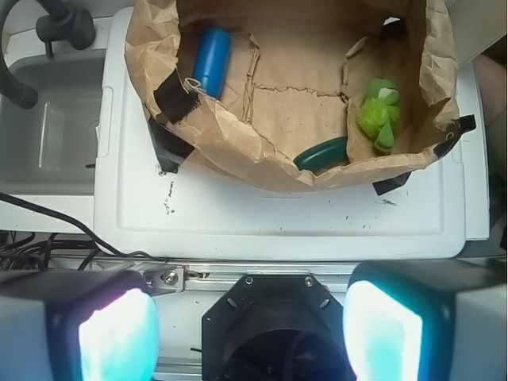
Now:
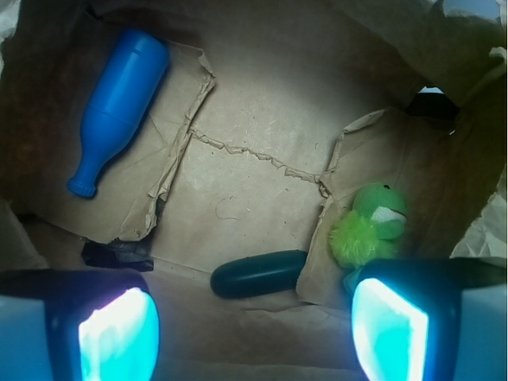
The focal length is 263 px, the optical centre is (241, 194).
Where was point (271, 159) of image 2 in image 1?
[306, 89]
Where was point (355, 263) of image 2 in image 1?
[378, 126]
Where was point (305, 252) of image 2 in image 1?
[344, 136]
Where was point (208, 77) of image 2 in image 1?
[255, 49]
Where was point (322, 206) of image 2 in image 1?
[346, 108]
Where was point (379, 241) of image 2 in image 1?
[387, 106]
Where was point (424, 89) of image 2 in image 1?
[385, 21]
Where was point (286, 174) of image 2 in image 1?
[318, 95]
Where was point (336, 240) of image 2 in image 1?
[362, 119]
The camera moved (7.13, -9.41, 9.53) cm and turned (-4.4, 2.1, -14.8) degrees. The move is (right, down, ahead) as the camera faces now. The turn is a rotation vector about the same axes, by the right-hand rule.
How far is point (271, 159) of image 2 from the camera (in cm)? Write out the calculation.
Same point in image 1: (306, 89)
Lens distortion: small
Corrected for the turn = (306, 89) rotated by (4.4, -2.1, 14.8) degrees = (326, 86)
Parallax in y = 86 - 159 = -73 px
Pixels from centre = 86 - 194 = -108 px
Depth = (focal length * move down - pixels from centre * move ahead) / parallax = (263 * (-9.41) - (-108) * 9.53) / (-73) = (-2474.83 - (-1029.24)) / (-73) = -1445.59 / (-73) = 19.8 cm
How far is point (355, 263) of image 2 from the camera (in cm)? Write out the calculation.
Same point in image 1: (378, 126)
Lens distortion: small
Corrected for the turn = (378, 126) rotated by (4.4, -2.1, 14.8) degrees = (384, 142)
Parallax in y = 142 - 263 = -121 px
Pixels from centre = 142 - 194 = -52 px
Depth = (focal length * move down - pixels from centre * move ahead) / parallax = (263 * (-9.41) - (-52) * 9.53) / (-121) = (-2474.83 - (-495.56)) / (-121) = -1979.27 / (-121) = 16.4 cm
